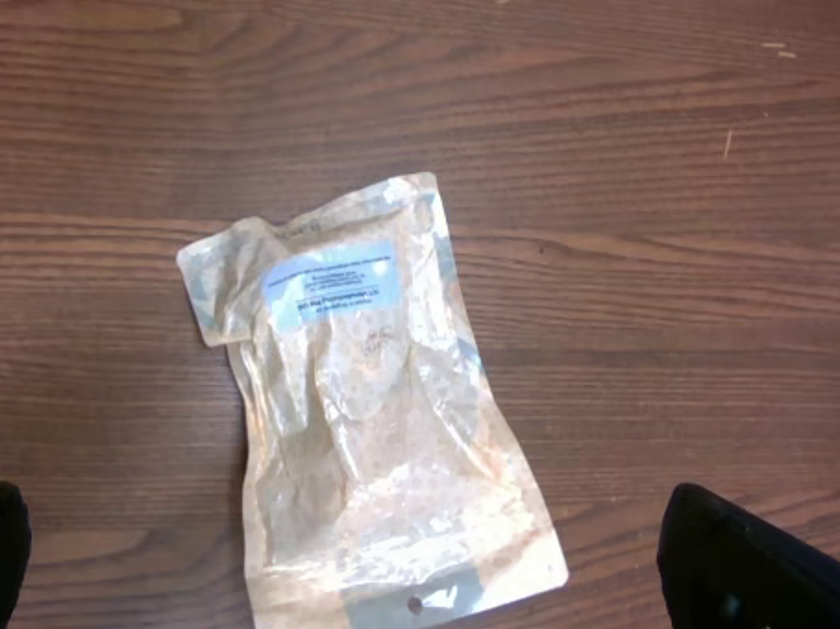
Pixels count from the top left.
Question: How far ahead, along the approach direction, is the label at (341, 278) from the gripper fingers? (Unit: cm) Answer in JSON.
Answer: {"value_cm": 21.2}

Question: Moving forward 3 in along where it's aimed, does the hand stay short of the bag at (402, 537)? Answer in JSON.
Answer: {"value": true}

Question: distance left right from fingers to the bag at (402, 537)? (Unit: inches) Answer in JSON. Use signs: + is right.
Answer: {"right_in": 1.4}

